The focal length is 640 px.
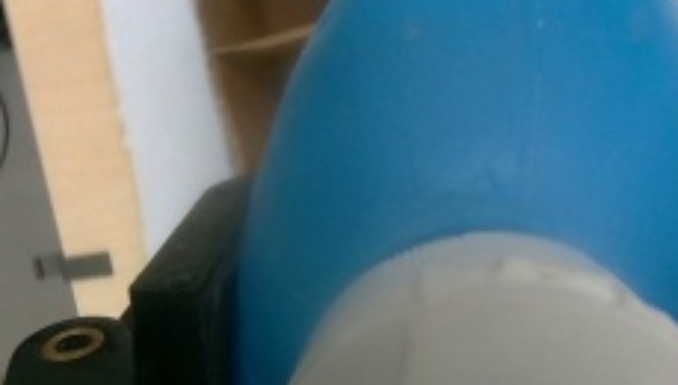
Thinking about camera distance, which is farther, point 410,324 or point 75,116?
point 75,116

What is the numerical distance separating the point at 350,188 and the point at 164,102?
474 millimetres

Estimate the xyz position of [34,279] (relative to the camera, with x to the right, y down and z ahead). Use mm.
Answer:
(-581, 167, 1282)

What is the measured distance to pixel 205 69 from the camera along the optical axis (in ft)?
1.69

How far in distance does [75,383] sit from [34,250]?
4.366ft

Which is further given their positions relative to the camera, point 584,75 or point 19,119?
point 19,119

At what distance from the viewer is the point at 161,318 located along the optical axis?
0.08 metres

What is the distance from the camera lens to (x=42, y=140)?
1.819 feet

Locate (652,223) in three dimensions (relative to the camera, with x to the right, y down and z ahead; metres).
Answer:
(0.036, 0.004, 0.071)

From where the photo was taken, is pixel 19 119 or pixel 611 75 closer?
pixel 611 75

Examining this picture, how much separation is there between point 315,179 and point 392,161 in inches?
0.41

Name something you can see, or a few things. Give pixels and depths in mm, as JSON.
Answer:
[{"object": "bottle", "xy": [484, 116], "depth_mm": 72}]

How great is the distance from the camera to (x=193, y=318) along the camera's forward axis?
76 mm

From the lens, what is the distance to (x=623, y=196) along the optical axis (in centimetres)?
7.0

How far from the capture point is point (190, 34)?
1.678 feet

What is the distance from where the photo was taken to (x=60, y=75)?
1.777ft

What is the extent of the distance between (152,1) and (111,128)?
0.11 meters

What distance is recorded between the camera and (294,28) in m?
0.49
